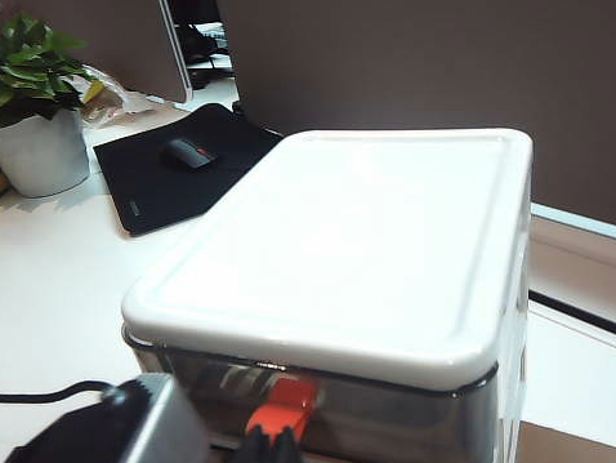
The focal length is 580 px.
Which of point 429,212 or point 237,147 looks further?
point 237,147

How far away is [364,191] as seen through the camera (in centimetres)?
25.5

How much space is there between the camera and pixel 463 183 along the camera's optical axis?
0.245 metres

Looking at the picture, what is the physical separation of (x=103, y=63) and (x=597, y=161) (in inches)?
47.37

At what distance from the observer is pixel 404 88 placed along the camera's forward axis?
29.10 inches

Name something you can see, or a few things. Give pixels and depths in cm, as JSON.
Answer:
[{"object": "potted plant", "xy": [18, 108], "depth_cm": 84.9}]

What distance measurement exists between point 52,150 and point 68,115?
2.37 inches

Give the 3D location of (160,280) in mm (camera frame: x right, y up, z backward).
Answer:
(-55, -18, -220)

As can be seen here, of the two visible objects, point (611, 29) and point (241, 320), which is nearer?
point (241, 320)

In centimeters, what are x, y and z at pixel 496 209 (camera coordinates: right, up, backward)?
(7.3, 0.8, -22.3)

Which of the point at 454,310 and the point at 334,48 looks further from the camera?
the point at 334,48

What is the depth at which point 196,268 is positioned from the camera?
22.3 centimetres

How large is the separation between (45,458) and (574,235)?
1.990 feet

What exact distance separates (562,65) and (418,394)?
50.2cm

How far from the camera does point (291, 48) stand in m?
0.872

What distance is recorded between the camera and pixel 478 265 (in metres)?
0.194

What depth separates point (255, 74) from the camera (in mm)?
978

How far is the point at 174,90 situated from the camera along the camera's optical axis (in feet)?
4.176
